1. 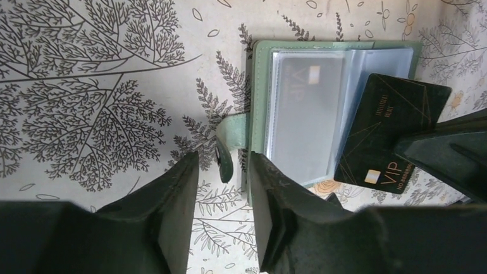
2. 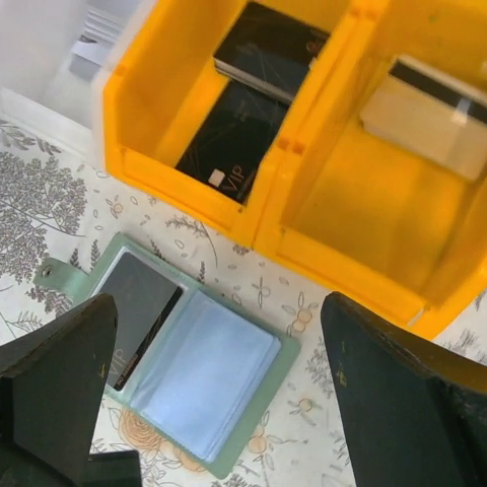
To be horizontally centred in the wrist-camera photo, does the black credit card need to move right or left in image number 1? Left
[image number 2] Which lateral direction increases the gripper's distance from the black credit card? Right
